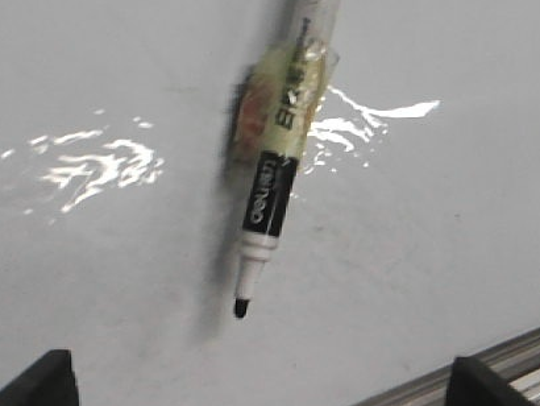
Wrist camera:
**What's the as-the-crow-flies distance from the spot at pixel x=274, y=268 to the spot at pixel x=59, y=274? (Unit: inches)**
about 3.3 in

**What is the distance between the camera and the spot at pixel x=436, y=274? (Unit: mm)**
about 299 mm

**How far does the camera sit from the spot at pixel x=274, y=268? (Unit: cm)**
about 25.8 cm

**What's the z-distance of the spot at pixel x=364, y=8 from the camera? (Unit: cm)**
about 26.6 cm

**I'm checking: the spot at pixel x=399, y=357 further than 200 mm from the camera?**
yep

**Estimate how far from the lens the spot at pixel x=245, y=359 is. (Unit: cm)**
about 25.5 cm

